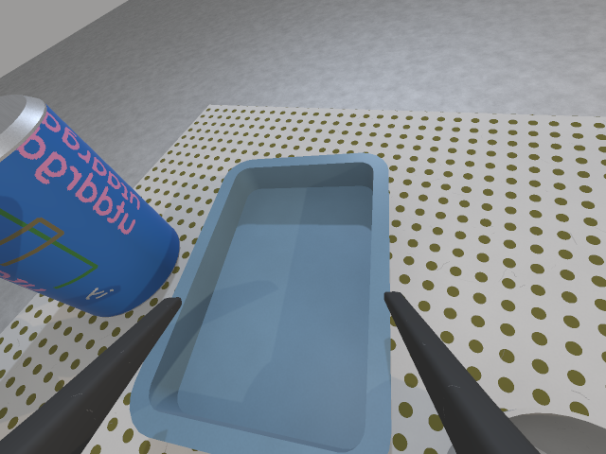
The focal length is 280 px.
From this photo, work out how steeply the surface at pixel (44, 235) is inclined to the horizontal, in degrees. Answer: About 90 deg
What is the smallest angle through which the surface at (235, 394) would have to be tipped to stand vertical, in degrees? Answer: About 90 deg
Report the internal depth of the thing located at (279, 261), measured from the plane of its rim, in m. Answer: About 0.02 meters
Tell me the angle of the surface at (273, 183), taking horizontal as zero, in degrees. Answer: About 90 deg
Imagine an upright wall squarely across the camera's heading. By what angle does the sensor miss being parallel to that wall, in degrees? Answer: About 52 deg
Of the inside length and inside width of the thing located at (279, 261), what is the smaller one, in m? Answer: About 0.09 meters
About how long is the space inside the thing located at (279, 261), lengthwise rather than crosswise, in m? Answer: About 0.14 meters
